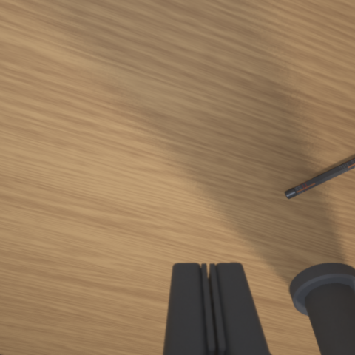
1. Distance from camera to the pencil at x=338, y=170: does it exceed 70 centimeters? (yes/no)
No
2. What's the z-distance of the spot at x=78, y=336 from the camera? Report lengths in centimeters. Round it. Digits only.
49
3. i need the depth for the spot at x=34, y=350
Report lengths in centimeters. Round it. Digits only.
52
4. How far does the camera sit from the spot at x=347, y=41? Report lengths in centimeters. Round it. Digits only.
24
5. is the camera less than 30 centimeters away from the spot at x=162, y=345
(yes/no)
No
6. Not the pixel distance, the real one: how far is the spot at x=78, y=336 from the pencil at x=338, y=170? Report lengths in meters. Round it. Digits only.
0.44
